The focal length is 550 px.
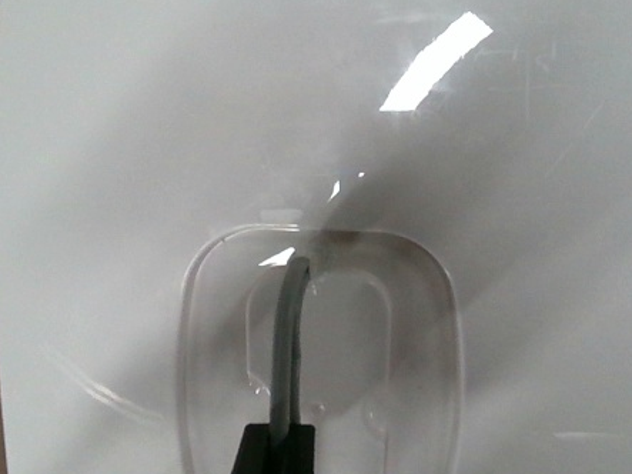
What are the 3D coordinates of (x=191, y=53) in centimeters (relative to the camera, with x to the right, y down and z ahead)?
(-3.8, -5.6, 17.0)

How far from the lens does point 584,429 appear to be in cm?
18.6

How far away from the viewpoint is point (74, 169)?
0.175m

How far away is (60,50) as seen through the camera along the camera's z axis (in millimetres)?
168

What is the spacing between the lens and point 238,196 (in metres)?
0.180

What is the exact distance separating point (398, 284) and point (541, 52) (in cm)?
8.5

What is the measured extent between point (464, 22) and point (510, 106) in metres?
0.029

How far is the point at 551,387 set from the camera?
184 mm

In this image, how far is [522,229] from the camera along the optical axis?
0.584ft

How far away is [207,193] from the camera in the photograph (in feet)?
0.590

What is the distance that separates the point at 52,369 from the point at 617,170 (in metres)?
0.194

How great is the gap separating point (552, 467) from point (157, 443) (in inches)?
5.37

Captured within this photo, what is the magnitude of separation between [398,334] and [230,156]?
3.27 inches

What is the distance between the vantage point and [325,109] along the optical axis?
173 millimetres

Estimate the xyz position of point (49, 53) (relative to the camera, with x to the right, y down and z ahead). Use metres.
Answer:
(-0.081, -0.056, 0.168)

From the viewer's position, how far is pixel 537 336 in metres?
0.182

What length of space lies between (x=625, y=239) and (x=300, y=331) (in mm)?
110

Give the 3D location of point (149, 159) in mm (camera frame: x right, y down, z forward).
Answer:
(-53, -25, 177)
